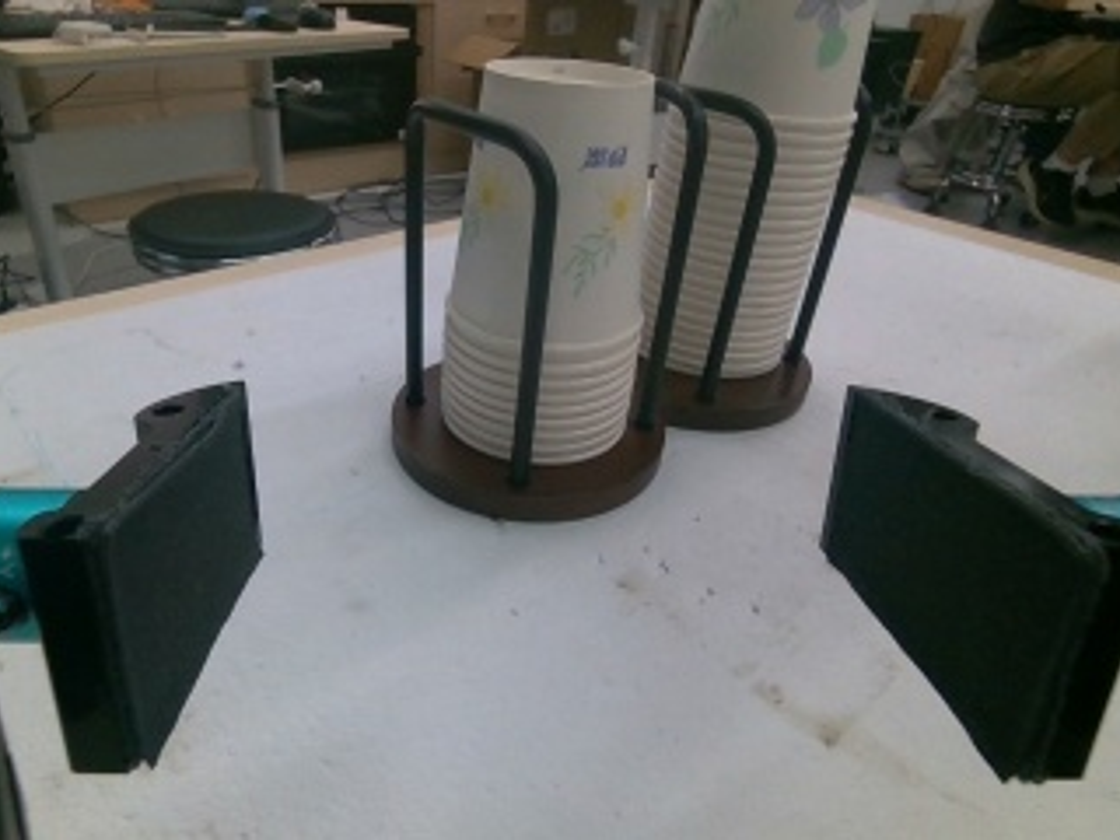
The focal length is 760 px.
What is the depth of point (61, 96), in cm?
168.0
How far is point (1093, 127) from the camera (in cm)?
242.7
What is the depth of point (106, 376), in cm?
33.5
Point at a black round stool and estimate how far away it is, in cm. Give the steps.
Pixel: (201, 232)
Edges: (135, 244), (324, 207)
Span in pixels = sqrt((324 - 135)^2 + (244 - 207)^2) = 193 px
True span: about 29.3 cm
Distance from the camera = focal length * true span / span in pixels = 760 * 29.3 / 193 = 115.4 cm
